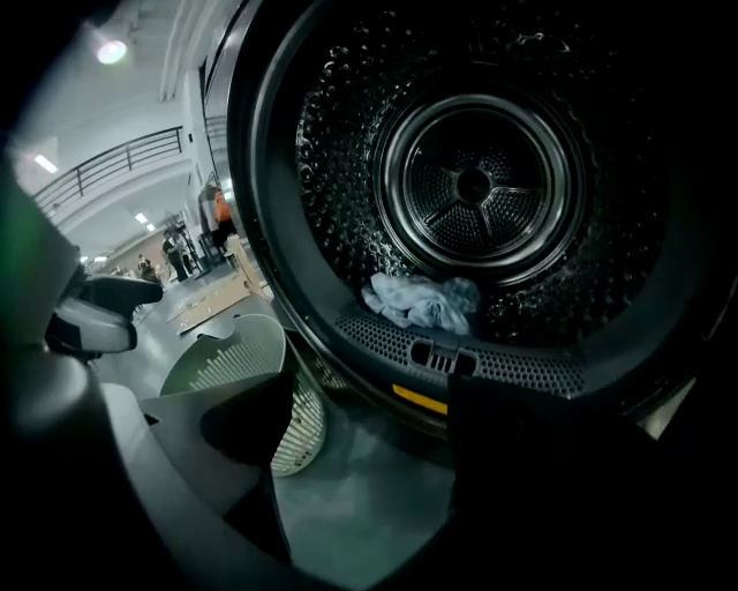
Checking the surface at <228, 274> against the surface at <506, 249>, the farther from the camera turns out to be the surface at <228, 274>.
Checking the surface at <273, 217> against the surface at <486, 164>, the farther from the camera turns out to be the surface at <486, 164>.
Checking the surface at <290, 263> against the surface at <411, 252>, the farther from the camera turns out to be the surface at <411, 252>.
